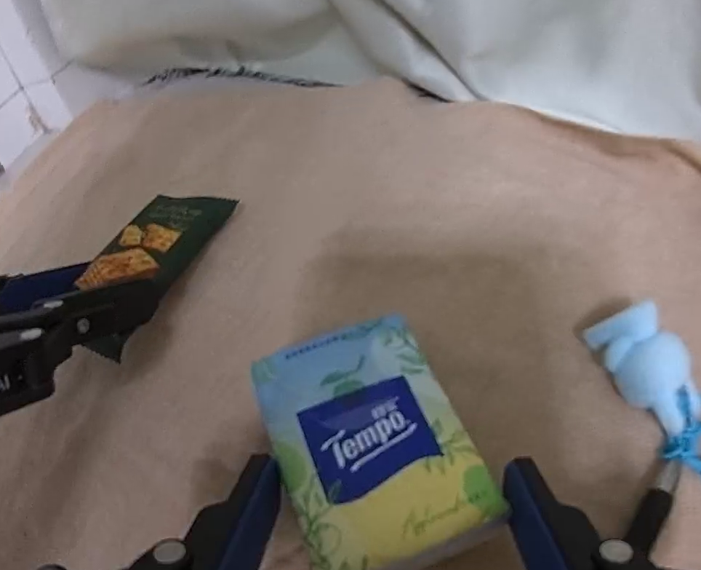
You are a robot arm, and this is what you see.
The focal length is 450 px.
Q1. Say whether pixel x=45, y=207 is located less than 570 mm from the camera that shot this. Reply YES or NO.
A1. YES

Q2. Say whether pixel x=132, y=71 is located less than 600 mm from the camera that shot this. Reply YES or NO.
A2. YES

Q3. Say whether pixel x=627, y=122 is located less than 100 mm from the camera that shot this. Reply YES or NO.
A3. NO

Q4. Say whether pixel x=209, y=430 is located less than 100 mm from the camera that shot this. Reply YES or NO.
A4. NO

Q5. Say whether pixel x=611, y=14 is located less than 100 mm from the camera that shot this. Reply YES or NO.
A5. NO

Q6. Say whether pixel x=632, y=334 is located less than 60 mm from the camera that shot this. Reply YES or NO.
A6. NO

